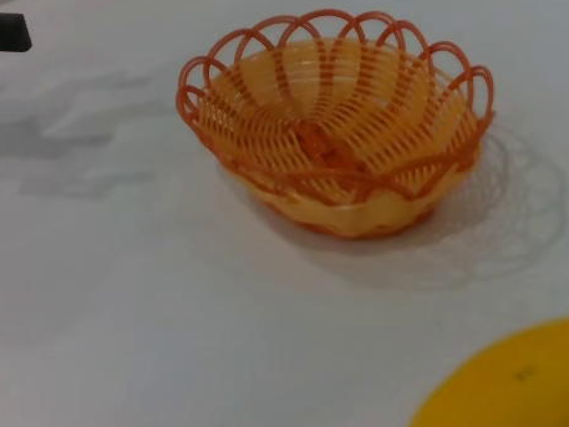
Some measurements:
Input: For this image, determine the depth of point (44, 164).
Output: 0.429 m
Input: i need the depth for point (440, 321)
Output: 0.277 m
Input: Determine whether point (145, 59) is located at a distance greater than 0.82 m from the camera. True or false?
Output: False
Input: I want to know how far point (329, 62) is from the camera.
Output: 0.374 m
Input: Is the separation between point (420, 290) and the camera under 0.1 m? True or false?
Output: False
